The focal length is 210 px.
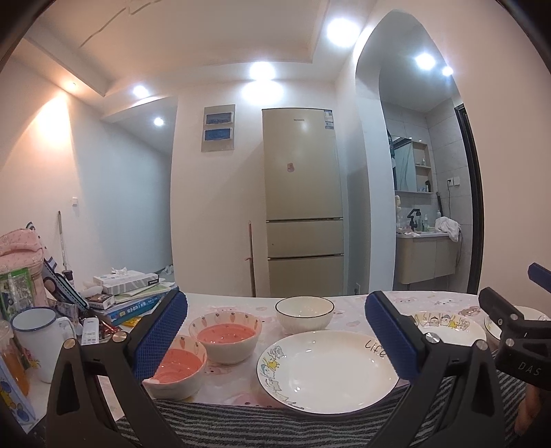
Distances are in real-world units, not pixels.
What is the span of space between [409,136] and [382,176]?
3.521 ft

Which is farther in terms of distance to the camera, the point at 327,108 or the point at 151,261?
the point at 151,261

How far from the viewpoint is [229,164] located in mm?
1841

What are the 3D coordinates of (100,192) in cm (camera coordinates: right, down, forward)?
(-221.5, -48.4, 199.6)

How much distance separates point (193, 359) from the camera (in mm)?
251

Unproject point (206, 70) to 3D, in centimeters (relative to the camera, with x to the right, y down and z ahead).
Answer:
(-67.9, -159.8, 159.1)

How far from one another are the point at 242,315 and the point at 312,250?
106.1 centimetres

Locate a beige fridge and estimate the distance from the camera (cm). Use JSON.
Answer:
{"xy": [303, 203], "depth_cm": 137.3}

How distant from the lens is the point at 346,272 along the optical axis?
191.2 centimetres

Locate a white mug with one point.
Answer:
[37, 340]

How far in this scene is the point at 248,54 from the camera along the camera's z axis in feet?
4.788

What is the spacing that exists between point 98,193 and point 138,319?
2.535 metres

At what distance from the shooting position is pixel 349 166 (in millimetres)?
1795

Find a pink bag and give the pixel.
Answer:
(20, 261)

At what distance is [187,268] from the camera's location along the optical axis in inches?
72.79

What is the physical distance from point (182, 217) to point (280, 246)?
103.6 centimetres

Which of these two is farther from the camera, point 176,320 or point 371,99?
point 371,99

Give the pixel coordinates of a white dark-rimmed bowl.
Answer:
(305, 314)

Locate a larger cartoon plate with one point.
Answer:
[447, 327]

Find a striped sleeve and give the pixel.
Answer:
[275,427]

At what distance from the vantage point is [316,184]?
1.371 m

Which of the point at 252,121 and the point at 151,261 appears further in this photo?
the point at 151,261

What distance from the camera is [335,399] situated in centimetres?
19.5
